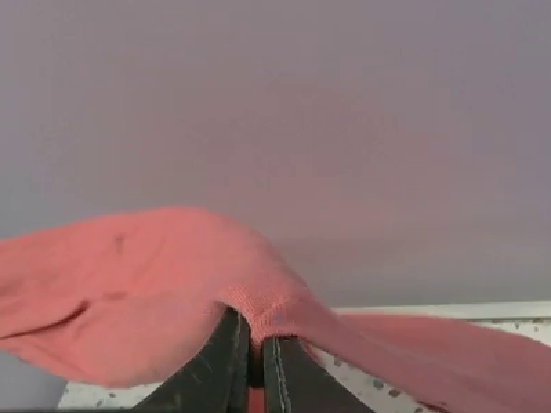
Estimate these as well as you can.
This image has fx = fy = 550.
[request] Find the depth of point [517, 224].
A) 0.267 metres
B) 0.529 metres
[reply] B
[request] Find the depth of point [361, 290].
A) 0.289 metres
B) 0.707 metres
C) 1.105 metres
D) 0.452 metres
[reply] B
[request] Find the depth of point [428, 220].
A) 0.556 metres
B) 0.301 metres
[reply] A
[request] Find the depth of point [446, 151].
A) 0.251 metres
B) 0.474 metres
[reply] B
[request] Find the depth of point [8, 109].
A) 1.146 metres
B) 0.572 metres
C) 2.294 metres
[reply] B
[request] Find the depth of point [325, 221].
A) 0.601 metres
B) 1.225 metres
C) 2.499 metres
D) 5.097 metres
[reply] A
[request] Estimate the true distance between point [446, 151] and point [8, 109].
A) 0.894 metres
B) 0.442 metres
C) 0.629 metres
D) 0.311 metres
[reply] B
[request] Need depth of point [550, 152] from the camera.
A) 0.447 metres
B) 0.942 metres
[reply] A
